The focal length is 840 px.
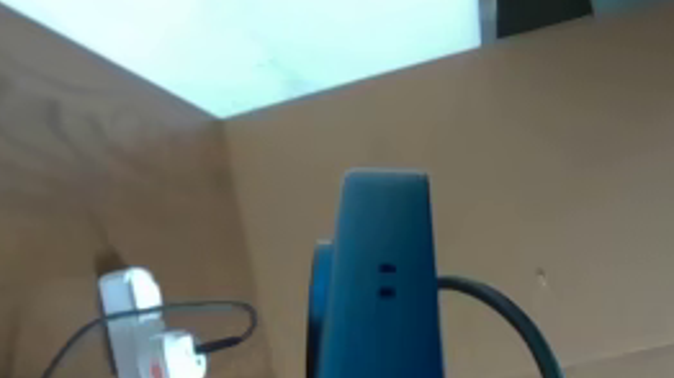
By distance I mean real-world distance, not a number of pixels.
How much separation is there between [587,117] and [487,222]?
0.175m

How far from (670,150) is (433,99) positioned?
293mm

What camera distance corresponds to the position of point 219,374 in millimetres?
898

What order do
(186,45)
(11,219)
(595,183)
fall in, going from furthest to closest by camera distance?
1. (595,183)
2. (186,45)
3. (11,219)

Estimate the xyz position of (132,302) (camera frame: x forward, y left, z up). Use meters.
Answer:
(0.681, 0.166, -0.093)

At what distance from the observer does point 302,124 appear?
1108mm

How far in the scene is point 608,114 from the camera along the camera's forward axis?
3.307 feet

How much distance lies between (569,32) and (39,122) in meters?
0.653

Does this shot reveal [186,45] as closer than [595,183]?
Yes

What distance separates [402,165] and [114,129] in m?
0.404

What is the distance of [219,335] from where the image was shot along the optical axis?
3.039 ft

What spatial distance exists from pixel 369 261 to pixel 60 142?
617 millimetres

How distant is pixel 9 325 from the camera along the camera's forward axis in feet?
1.782

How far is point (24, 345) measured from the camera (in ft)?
1.814

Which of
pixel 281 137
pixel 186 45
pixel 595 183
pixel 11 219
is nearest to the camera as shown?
pixel 11 219

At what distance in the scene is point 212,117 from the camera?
3.612ft

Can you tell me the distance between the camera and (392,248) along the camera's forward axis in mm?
108

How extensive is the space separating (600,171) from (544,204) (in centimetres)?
7.8

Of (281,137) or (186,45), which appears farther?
(281,137)

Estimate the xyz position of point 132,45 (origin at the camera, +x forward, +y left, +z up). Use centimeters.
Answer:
(79.4, 18.9, 13.2)

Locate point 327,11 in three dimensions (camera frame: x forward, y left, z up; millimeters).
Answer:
(821, 8, 169)

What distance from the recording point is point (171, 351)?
2.130 feet
